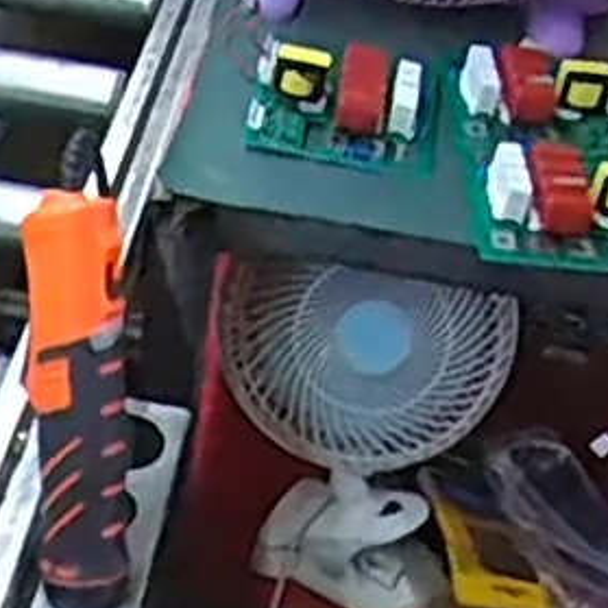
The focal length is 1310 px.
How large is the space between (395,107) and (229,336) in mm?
239

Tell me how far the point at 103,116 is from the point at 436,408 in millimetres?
319

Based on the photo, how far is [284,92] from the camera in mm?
829

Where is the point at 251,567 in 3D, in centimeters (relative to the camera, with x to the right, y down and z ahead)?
(-4.3, 20.8, 107.5)

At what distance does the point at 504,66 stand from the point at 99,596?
43.6cm

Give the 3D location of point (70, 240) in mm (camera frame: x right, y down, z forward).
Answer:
(-105, -29, 590)

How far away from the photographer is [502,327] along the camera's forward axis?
3.125 ft

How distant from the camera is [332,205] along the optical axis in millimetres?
767

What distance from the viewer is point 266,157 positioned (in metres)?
0.788

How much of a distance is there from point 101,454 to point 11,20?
574mm

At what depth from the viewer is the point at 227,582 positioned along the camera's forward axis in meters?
1.086

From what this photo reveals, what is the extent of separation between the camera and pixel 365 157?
806 mm

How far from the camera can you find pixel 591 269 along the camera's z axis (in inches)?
30.50

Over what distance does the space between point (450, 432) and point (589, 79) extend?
28.2 cm

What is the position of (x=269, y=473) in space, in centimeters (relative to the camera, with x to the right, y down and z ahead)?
(-2.8, 13.1, 104.7)

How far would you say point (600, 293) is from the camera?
2.608 feet

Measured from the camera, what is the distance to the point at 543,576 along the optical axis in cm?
101.7

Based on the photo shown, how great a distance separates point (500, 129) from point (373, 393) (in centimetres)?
22.0
